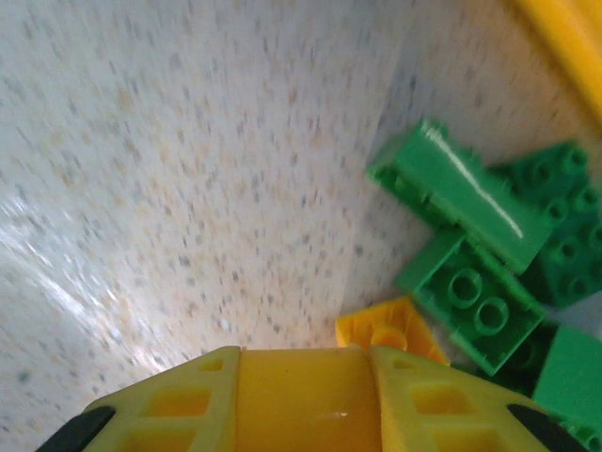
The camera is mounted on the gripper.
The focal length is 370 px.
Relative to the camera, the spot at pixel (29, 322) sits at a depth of 5.4 in.
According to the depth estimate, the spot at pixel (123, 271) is 5.5 in from the camera.
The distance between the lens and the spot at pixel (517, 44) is 6.4 in.
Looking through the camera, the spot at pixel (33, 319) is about 5.4 in away.
